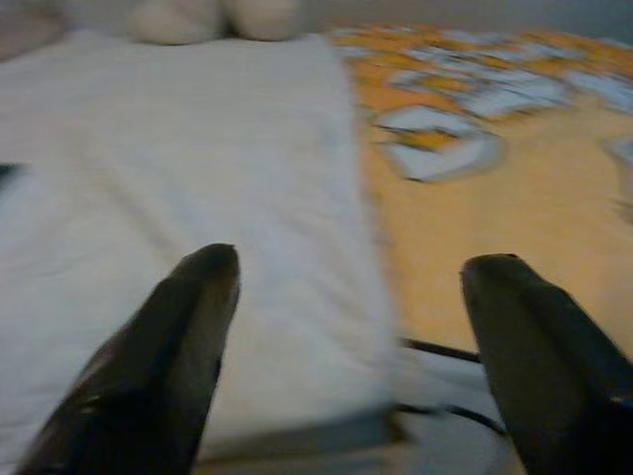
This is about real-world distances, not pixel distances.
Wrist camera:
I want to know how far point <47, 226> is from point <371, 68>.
74.9 cm
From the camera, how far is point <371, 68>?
91.4 cm
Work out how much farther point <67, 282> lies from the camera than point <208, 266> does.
26.1 cm
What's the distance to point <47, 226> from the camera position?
40.4 cm
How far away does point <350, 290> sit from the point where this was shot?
33.6 cm
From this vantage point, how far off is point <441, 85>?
81.9 cm
